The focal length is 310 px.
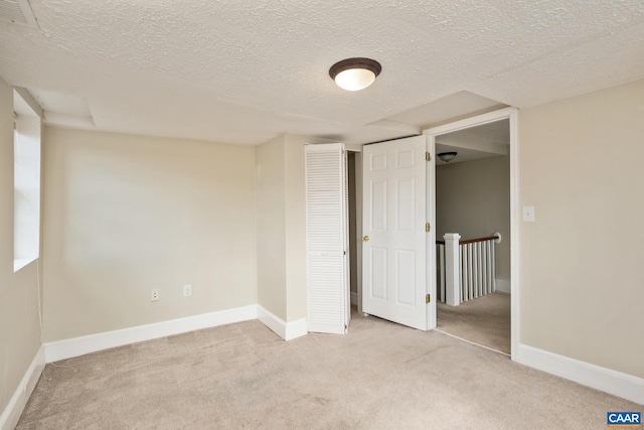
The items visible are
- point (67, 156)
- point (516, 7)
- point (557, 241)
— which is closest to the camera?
point (516, 7)

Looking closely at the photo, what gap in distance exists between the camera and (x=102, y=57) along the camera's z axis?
155 centimetres

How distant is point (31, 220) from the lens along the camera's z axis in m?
2.48

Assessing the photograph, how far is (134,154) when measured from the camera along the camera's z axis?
3.03m

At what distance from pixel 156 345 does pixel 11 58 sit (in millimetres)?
2446

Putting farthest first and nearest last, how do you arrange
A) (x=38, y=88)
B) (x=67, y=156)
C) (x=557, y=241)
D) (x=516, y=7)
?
(x=67, y=156) → (x=557, y=241) → (x=38, y=88) → (x=516, y=7)

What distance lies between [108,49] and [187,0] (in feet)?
2.04

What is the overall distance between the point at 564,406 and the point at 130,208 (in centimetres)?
375

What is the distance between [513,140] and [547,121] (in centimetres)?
25

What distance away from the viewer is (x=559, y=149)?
2.26m

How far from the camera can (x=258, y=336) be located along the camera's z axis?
3.14m

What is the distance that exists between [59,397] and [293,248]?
203 centimetres

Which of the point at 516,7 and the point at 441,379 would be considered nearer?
the point at 516,7

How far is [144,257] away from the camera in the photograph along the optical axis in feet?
10.1

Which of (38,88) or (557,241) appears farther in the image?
(557,241)

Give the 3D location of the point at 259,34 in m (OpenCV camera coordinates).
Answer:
(-0.28, -0.80, 1.37)

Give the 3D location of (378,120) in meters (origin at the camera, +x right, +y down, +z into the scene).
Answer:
(0.52, -0.87, 2.84)

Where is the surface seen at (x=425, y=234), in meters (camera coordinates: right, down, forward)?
(1.04, 0.19, 3.15)

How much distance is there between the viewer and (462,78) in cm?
185

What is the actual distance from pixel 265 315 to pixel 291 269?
0.75 m

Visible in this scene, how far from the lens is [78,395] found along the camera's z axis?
215cm

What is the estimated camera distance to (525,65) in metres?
1.72
